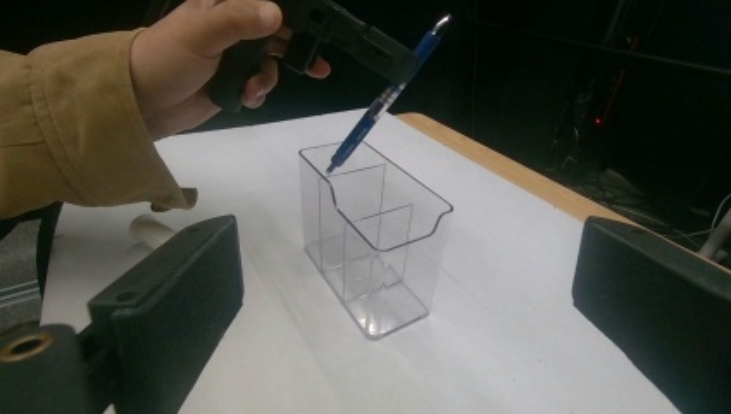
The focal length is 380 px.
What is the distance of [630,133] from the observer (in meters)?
1.893

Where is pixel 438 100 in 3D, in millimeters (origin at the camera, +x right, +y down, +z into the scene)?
(300, -435, 1540)

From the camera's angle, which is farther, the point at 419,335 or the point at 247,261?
the point at 247,261

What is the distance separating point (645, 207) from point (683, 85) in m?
0.579

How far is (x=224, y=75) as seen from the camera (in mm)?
271

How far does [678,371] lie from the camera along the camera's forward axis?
0.222 feet

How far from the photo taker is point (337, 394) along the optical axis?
0.240 metres

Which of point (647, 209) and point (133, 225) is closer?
point (133, 225)

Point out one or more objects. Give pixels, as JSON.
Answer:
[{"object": "clear plastic holder", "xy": [380, 250]}, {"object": "pen", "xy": [380, 104]}]

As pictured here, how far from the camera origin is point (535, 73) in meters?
1.500

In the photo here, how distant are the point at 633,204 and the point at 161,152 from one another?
2120 millimetres

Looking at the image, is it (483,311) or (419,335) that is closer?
(419,335)

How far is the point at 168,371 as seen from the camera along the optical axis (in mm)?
62

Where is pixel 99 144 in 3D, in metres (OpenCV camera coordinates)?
(-0.176, -0.041, 0.246)

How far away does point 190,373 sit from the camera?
0.228ft

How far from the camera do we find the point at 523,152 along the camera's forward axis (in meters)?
1.670

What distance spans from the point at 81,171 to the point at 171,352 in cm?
25.1

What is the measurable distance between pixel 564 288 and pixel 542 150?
4.818 feet
